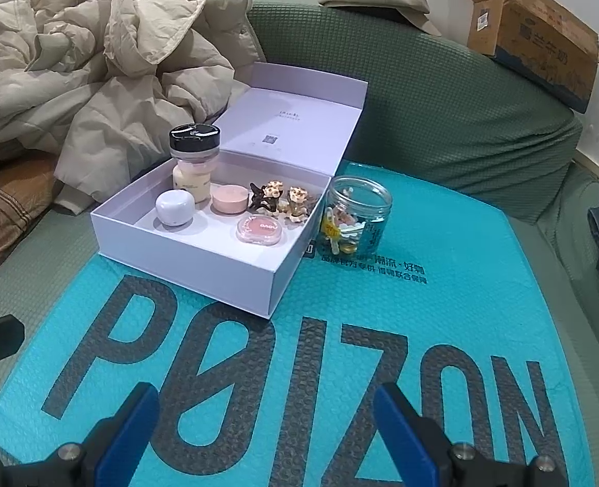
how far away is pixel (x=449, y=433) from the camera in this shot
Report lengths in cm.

22.3

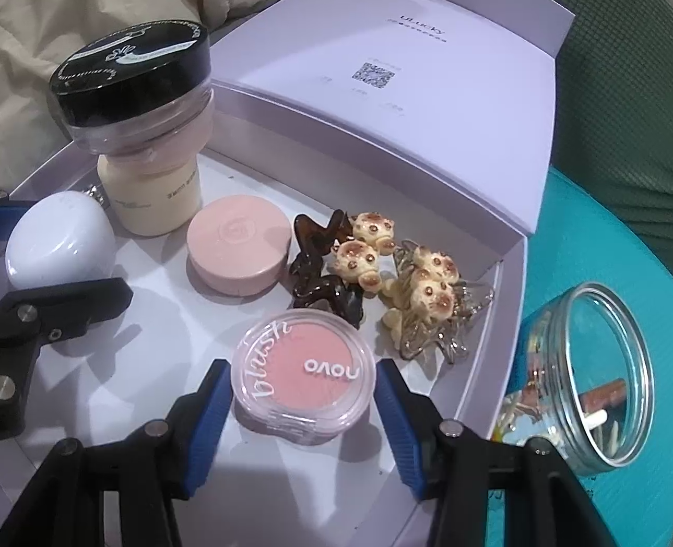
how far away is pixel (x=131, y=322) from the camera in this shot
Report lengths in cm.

13.0

